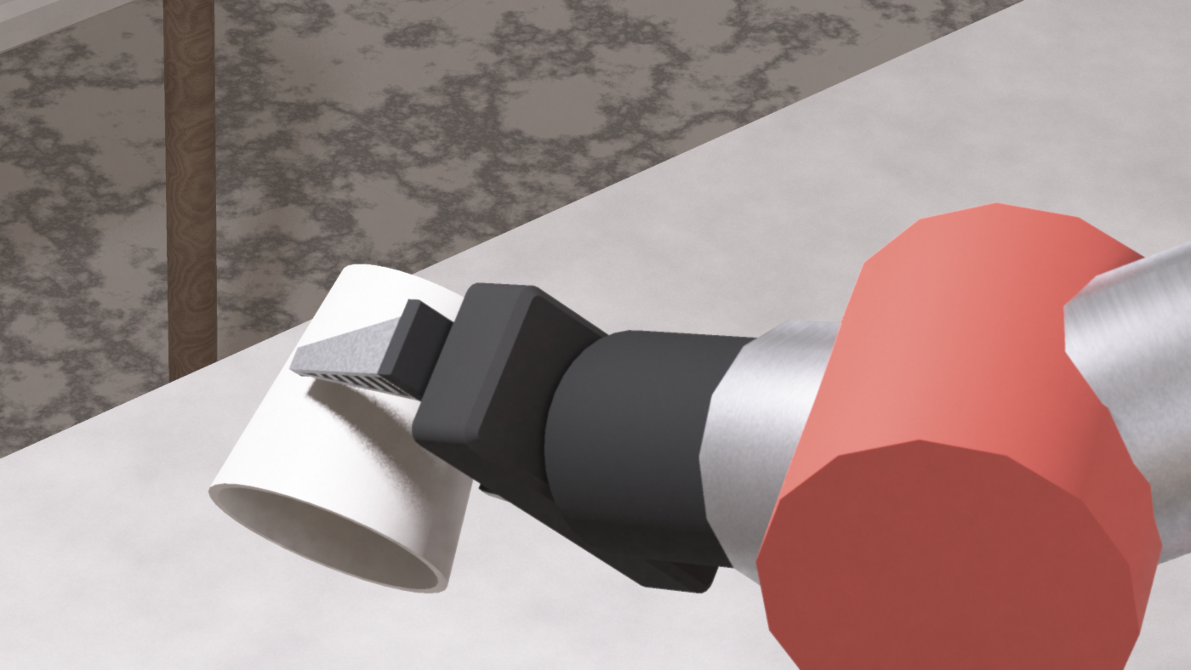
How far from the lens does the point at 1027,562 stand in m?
1.348

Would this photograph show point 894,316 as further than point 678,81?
No

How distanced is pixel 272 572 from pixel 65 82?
4.983 feet

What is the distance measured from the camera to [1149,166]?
91.22 inches

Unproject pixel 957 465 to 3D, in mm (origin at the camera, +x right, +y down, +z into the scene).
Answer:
(91, 33, 1336)

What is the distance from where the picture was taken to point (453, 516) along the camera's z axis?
157.8 cm

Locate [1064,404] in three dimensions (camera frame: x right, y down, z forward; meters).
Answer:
(0.120, 0.018, 1.356)

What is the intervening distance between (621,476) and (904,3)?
2.222 metres

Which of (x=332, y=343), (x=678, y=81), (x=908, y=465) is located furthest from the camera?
(x=678, y=81)

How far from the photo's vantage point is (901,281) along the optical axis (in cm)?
140.4

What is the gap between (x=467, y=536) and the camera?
82.36 inches

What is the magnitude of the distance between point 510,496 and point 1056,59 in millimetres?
915

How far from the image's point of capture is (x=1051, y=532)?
1341 mm

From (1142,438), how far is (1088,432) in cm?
1.8

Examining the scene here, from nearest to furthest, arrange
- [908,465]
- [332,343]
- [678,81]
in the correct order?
[908,465], [332,343], [678,81]

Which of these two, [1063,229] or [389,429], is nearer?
[1063,229]

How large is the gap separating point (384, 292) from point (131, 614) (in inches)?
19.42

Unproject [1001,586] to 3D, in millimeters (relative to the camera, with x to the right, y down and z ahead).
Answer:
(104, 64, 1355)

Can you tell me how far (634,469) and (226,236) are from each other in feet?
6.457

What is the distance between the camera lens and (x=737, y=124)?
11.601ft

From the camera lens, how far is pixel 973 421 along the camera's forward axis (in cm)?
134.1

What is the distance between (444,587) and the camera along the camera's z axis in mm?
1589
